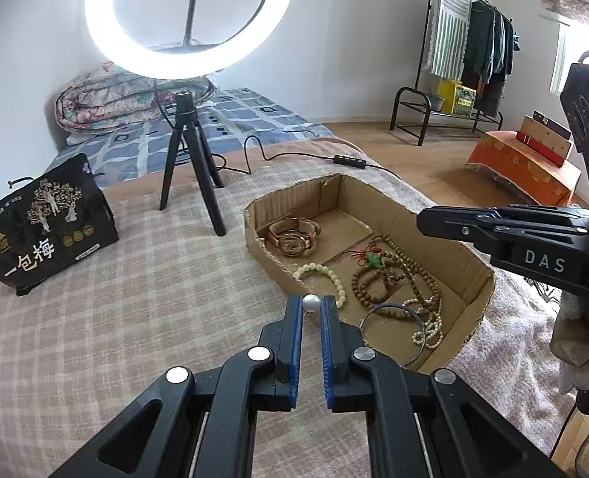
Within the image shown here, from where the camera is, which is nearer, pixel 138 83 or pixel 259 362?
pixel 259 362

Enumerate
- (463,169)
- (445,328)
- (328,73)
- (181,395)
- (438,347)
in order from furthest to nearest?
(328,73)
(463,169)
(445,328)
(438,347)
(181,395)

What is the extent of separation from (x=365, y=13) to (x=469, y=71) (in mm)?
1067

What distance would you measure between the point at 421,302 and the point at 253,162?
42.0 cm

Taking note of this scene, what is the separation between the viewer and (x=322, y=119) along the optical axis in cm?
180.9

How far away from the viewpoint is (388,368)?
0.07 m

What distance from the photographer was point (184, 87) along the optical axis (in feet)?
2.92

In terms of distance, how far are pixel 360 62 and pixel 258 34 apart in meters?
1.78

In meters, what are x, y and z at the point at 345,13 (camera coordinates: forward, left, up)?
(1.281, -0.325, 1.547)

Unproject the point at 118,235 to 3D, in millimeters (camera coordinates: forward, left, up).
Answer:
(347, 277, 5)

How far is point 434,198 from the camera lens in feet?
3.61

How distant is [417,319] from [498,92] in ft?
8.39

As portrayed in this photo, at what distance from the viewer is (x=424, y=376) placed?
0.223 ft

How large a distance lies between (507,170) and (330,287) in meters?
1.55

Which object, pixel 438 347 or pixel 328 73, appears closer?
pixel 438 347

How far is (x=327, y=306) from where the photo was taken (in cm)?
11.2

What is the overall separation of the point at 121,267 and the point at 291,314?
304mm

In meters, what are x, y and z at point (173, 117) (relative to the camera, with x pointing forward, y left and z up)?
(0.890, 0.485, 0.478)

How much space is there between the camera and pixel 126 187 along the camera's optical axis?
1.473ft

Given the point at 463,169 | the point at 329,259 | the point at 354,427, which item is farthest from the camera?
the point at 463,169

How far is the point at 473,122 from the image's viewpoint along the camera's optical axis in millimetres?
2262

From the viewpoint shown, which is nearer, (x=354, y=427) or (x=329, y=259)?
(x=354, y=427)

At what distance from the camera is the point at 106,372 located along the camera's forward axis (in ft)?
0.63
